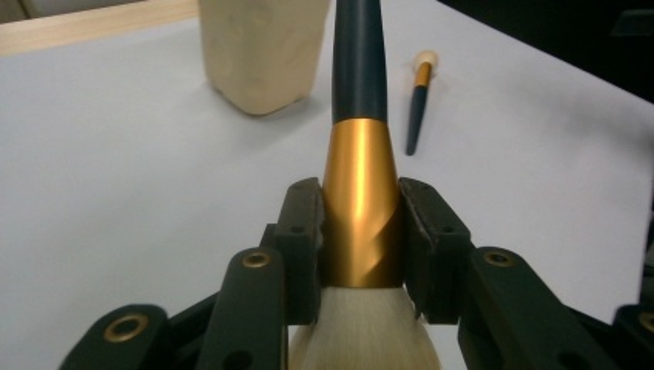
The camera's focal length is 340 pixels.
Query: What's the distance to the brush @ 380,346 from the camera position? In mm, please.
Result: It's roughly 70 millimeters from the lens.
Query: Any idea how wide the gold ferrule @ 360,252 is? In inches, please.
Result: It's about 0.7 inches across.
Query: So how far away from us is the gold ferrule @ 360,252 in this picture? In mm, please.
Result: Estimated at 78 millimeters.
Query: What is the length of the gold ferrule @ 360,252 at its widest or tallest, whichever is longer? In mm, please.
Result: Approximately 40 millimeters.
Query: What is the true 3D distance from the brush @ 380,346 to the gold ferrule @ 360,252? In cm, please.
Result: They're about 2.0 centimeters apart.
